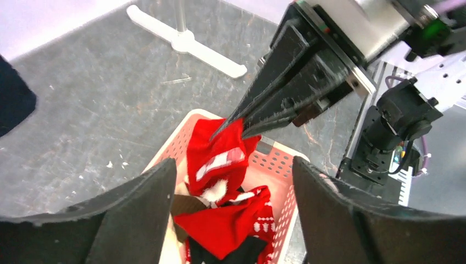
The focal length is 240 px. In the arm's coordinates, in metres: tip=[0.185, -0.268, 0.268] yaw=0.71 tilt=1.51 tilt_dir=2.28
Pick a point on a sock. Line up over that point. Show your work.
Sock: at (217, 157)
Where the gripper would land: (220, 237)
Error right in the picture: about -0.010 m
Error up in the picture: about 0.023 m
Picture right, in the arm's axes = (cos(yaw), sin(yaw)) = (cos(0.71), sin(0.71)) = (0.758, 0.652)
Picture up, in the arm's axes = (-sin(yaw), cos(yaw)) = (-0.652, 0.758)
Move = error right * picture right + error up * picture up = -0.010 * (0.758, 0.652) + 0.023 * (-0.652, 0.758) = (-0.023, 0.011) m
Goal = tip + move = (0.185, -0.268) + (-0.023, 0.011) = (0.162, -0.257) m
Distance to move = sqrt((-0.023)^2 + 0.011^2) = 0.025 m
Lined up already (within 0.02 m)? 0.025 >= 0.02, so no
